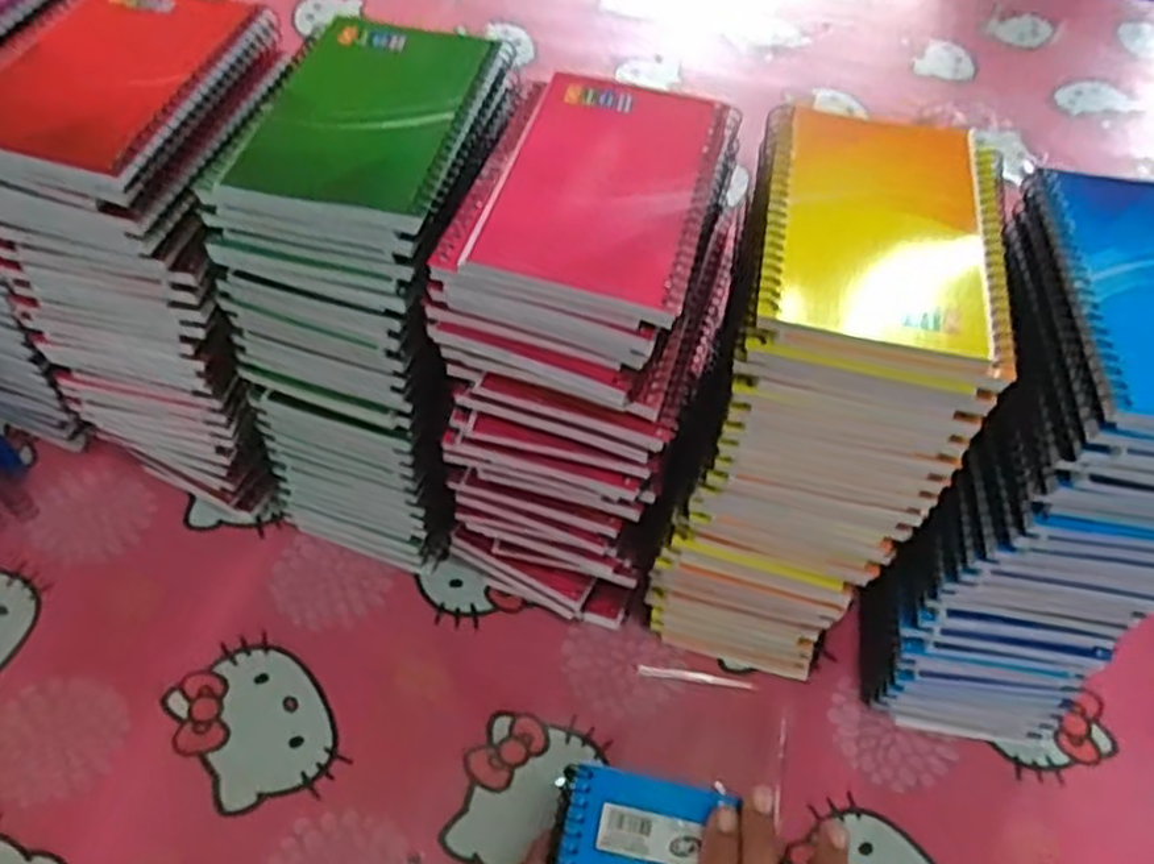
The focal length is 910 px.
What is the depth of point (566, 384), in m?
0.407
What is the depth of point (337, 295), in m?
0.421
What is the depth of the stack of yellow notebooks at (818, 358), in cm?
44.3
